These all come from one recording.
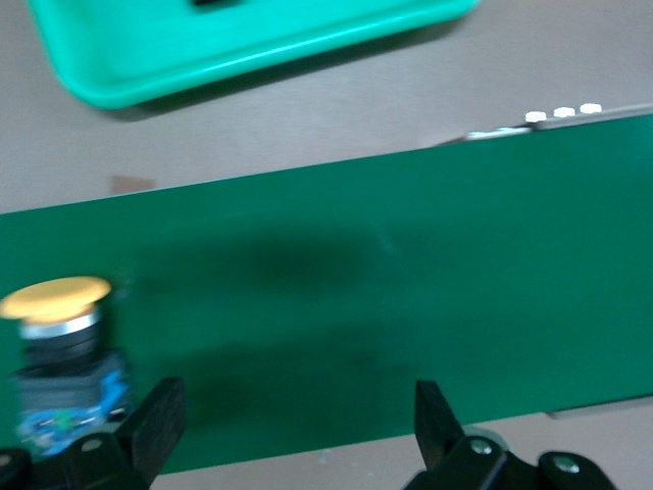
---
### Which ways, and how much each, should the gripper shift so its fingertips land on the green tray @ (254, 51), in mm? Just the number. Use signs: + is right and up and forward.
-31, +164, +83

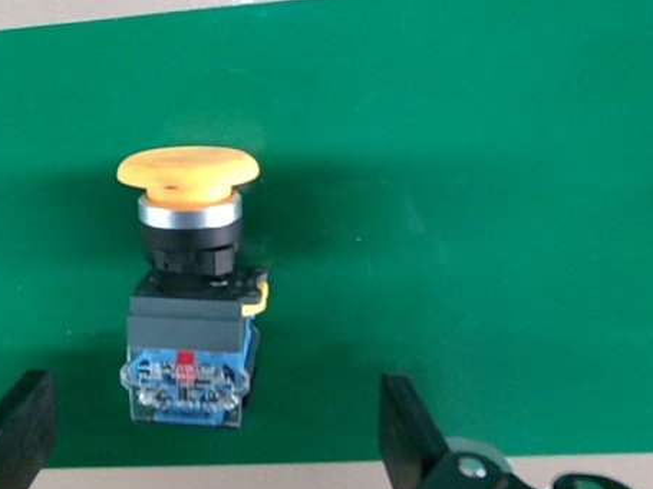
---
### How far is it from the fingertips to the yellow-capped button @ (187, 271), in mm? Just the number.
41

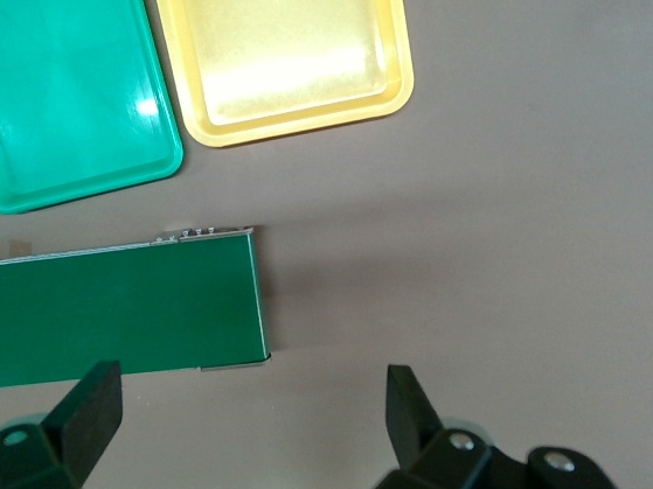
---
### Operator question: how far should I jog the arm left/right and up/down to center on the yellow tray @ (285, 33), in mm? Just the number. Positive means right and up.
+12, +223

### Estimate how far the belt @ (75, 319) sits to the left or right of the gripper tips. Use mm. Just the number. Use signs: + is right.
-230

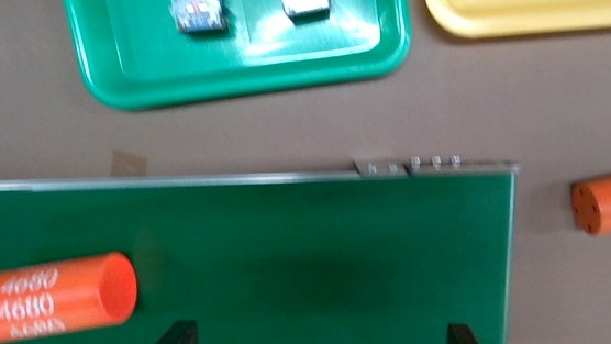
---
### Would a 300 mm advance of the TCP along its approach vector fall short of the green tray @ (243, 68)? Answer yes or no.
No.

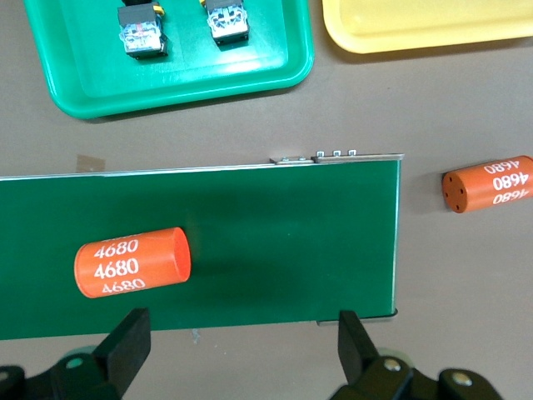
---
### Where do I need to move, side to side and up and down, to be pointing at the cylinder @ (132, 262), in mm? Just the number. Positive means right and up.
-87, +8

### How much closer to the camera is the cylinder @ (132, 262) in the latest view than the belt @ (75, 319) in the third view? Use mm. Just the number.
285

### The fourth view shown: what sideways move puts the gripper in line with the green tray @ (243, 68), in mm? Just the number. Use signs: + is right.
-77

